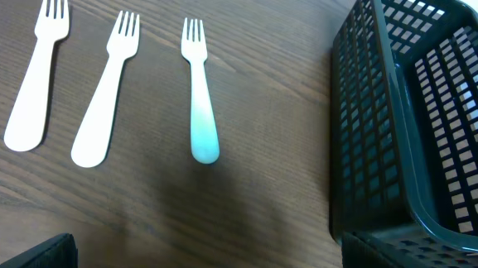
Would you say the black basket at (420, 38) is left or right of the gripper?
I'm going with right.
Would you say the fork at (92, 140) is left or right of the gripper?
I'm going with left.
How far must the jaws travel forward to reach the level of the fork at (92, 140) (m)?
Close to 0.108 metres.
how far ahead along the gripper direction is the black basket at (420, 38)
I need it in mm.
The black basket at (420, 38) is 268 millimetres ahead.
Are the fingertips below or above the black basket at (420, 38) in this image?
The fingertips appear below the black basket at (420, 38) in the image.
